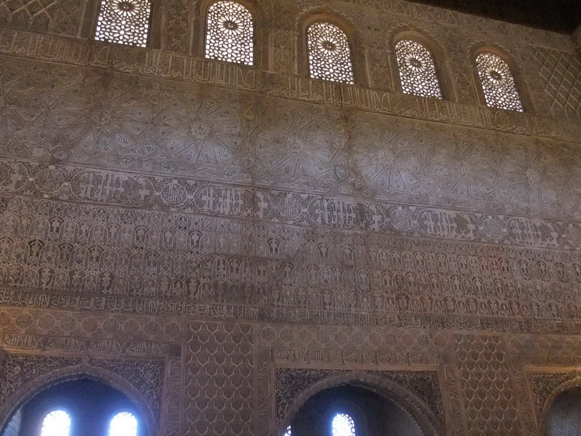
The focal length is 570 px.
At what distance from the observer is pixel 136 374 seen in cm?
474

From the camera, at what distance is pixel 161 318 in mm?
4962

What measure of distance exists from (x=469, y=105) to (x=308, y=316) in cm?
374

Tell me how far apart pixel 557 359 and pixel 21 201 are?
5511 millimetres

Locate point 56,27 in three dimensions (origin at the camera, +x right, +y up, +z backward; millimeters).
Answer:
(-2498, 2030, -6003)

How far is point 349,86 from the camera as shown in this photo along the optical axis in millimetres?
6840

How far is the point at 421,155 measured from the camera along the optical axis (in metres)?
6.66

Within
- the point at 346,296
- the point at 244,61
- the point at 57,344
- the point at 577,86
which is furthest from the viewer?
the point at 577,86

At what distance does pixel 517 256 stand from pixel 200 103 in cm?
392

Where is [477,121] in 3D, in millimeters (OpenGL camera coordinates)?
(2379, 1222, -7190)

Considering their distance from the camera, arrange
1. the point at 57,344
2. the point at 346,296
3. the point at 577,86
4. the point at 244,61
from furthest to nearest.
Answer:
the point at 577,86
the point at 244,61
the point at 346,296
the point at 57,344

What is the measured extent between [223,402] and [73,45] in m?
3.96

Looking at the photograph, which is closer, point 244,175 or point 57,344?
point 57,344

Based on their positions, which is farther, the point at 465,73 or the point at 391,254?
the point at 465,73

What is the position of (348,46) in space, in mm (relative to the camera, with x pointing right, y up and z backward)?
(747, 2219, -7285)

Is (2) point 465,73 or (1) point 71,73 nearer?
(1) point 71,73

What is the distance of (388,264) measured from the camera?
5.87m

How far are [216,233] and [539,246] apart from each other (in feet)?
12.3

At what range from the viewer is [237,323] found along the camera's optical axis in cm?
515

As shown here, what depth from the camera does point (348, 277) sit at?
5663 millimetres

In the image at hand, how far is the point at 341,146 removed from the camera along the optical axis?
6.36 metres

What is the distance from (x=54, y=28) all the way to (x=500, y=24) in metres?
6.09

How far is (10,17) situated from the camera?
5.88m
